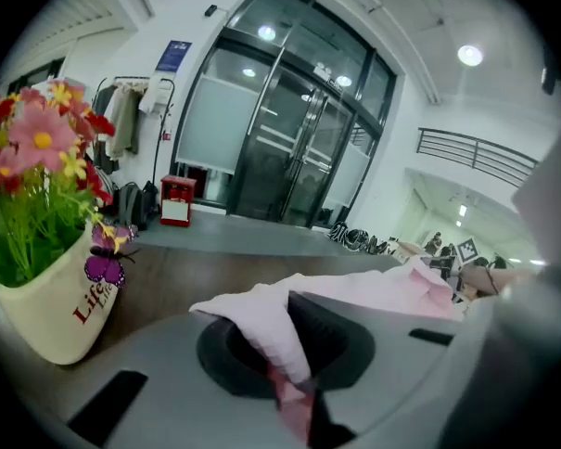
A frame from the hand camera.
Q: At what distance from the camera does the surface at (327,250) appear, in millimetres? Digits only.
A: 2290
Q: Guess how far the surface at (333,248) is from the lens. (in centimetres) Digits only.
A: 248.0
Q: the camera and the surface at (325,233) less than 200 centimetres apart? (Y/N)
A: N
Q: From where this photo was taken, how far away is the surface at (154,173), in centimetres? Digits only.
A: 111.1
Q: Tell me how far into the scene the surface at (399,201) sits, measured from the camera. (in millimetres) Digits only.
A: 3337
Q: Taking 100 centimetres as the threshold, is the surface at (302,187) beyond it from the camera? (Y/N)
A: Y
